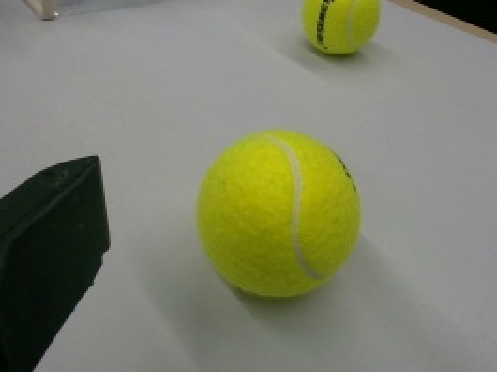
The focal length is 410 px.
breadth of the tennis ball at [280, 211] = 0.06 meters.
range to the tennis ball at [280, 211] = 0.14 meters.
